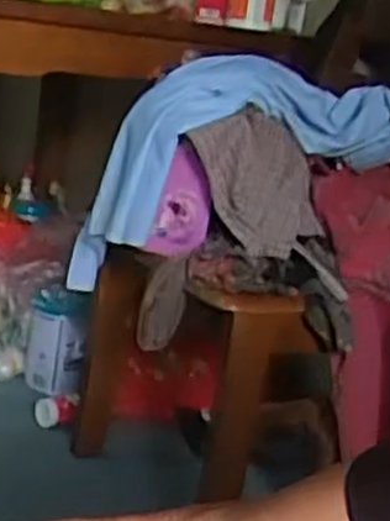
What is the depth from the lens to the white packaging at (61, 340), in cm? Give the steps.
Edge pixels: (62, 286), (47, 395)
Actual size across the line of sight: about 22.1 cm
Apparent size = sqrt((62 - 47)^2 + (395 - 286)^2) = 110 px
Focal length: about 920 px
Distance = focal length * actual size / apparent size = 920 * 22.1 / 110 = 184.8 cm
